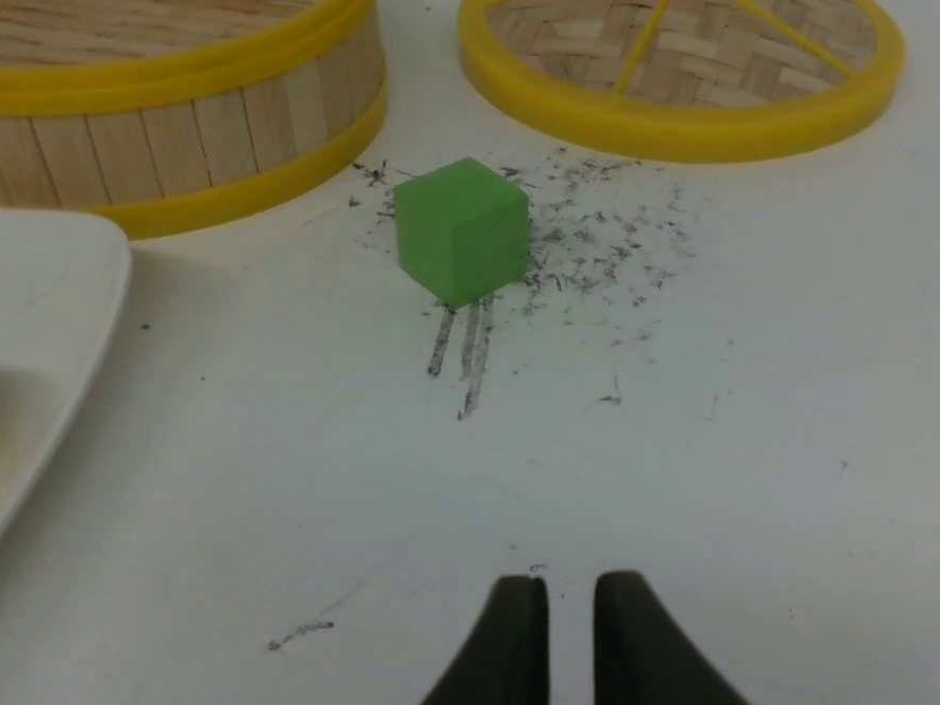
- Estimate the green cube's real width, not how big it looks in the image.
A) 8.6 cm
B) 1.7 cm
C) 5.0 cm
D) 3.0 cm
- C
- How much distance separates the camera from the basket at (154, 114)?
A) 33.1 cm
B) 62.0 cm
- A
